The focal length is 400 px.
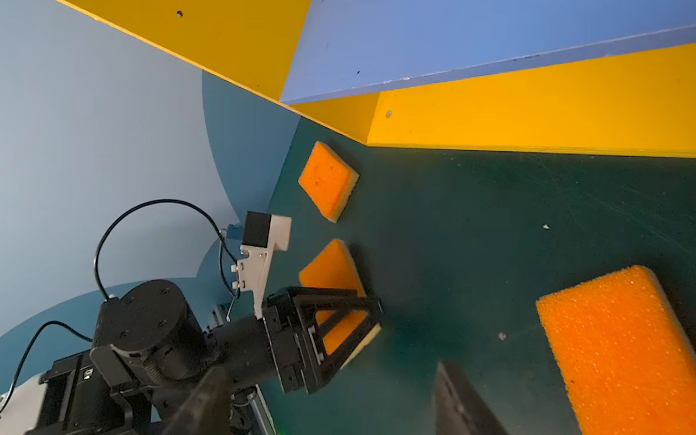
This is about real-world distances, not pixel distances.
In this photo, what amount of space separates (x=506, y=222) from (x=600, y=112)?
10.6cm

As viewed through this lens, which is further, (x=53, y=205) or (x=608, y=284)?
(x=53, y=205)

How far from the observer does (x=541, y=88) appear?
0.333m

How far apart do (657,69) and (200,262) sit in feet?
2.411

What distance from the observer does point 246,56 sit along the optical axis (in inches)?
15.92

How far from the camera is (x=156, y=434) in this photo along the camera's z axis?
0.346 m

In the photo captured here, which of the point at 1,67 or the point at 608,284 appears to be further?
the point at 1,67

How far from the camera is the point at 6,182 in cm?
57.8

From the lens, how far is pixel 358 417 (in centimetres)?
43.7

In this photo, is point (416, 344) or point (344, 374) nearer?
point (416, 344)

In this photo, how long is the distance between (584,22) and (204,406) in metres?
0.199

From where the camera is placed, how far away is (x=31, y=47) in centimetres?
53.6

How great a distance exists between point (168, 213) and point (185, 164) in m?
0.092

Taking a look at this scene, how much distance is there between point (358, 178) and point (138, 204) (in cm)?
41.8

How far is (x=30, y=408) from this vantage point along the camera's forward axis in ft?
1.070

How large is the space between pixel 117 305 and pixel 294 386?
15.0 cm

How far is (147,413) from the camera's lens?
0.338 m

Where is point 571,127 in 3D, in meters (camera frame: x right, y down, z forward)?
(0.170, -0.067, 0.308)

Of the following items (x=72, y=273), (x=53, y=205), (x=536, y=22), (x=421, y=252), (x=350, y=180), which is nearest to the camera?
(x=536, y=22)

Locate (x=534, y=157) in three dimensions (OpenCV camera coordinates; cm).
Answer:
(15.5, -5.0, 34.0)

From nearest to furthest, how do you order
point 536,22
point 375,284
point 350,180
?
point 536,22 → point 375,284 → point 350,180

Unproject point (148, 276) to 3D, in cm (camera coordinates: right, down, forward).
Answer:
(-37.3, 9.7, 73.6)

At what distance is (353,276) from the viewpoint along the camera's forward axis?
47.8 centimetres
